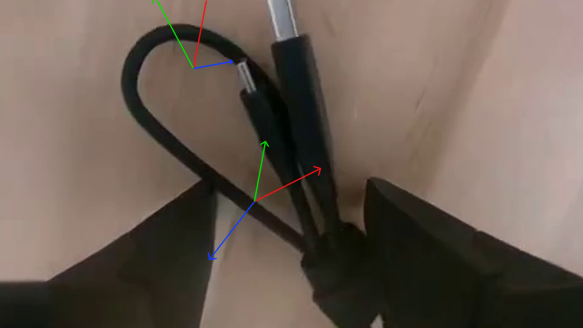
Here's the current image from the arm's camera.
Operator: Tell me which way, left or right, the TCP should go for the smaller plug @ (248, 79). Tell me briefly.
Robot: Left!
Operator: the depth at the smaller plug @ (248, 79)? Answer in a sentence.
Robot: The smaller plug @ (248, 79) sits about 9.5 centimetres away.
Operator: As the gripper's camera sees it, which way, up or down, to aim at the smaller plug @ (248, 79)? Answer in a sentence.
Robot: That's a move up.
